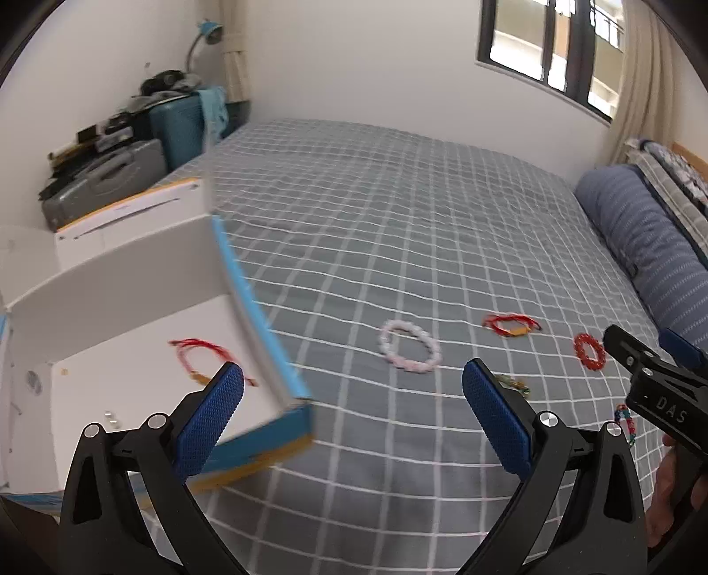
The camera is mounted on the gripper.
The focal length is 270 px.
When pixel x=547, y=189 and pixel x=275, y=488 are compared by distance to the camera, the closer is pixel x=275, y=488.
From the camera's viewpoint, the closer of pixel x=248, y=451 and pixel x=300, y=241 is pixel x=248, y=451.
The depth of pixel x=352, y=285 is 37.7 centimeters.
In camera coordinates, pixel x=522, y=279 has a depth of 43.6 centimeters.
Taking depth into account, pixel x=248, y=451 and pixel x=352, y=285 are 26.8 centimeters apart.
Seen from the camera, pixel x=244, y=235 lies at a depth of 46.0 centimeters.
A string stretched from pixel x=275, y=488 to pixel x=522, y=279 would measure 49.9 centimeters.
